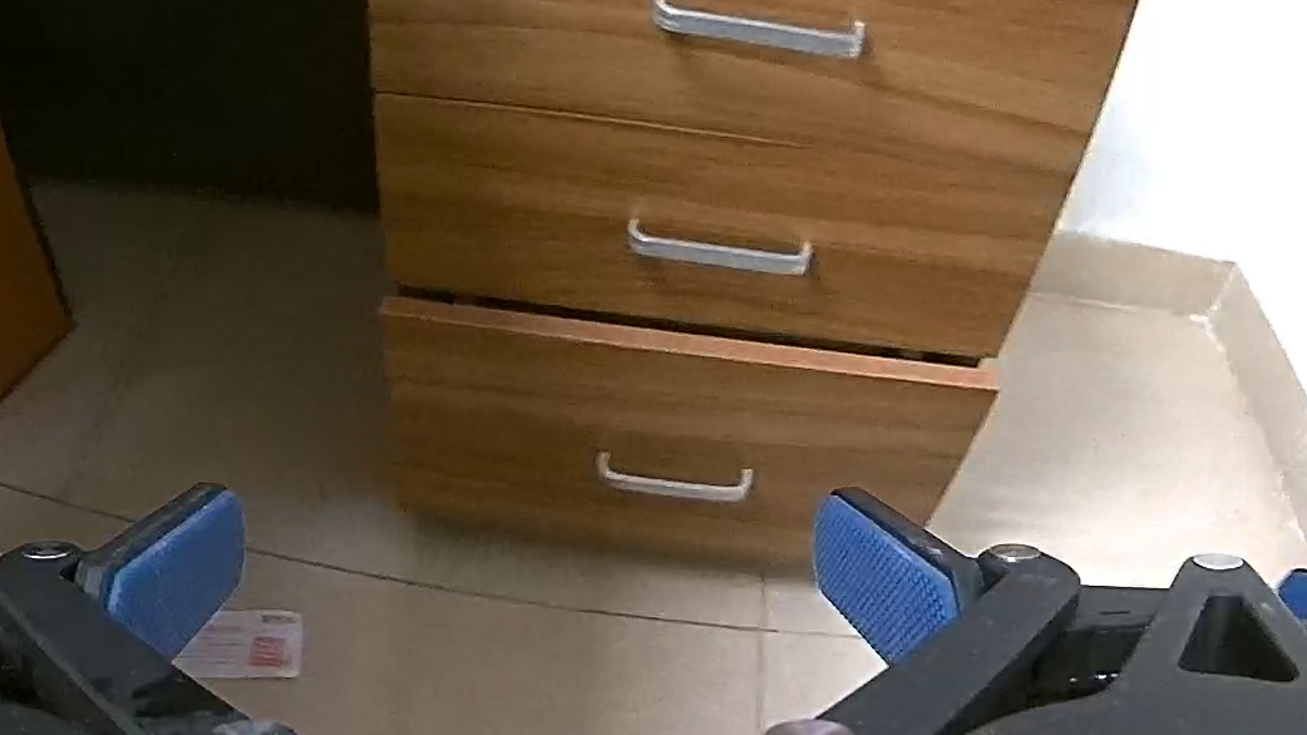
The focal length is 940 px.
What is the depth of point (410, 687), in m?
0.65
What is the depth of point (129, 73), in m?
1.00
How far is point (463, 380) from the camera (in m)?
0.61
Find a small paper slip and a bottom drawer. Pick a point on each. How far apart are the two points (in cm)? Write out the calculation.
Small paper slip: at (238, 642), depth ≈ 66.7 cm
Bottom drawer: at (558, 428), depth ≈ 62.9 cm
Gap across the image ≈ 31.0 cm
Depth gap = 66.7 - 62.9 = 3.8 cm
Total distance = √(gap across the image² + depth gap²) = √(31.0² + 3.8²) = 31.2 cm
